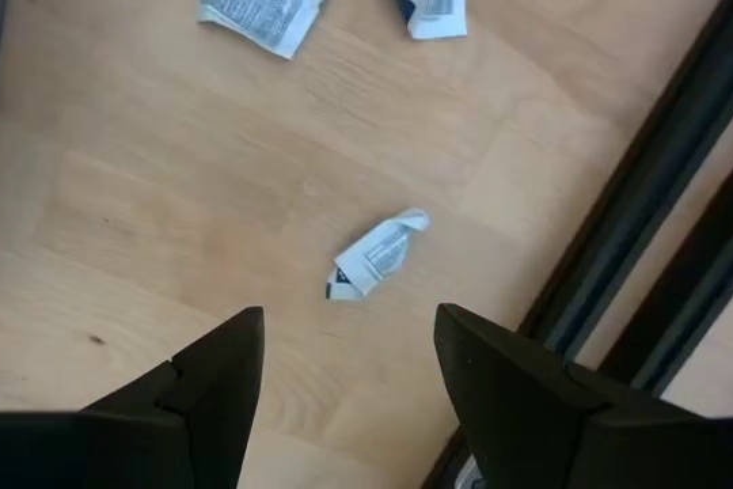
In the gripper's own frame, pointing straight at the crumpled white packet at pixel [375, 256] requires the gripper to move down.
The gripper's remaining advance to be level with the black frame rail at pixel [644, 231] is 0.094m.
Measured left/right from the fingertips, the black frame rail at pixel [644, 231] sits 0.145m to the right.
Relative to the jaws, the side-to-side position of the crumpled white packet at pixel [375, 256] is 0.023m to the right.
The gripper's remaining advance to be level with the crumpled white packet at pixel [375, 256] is 0.099m.
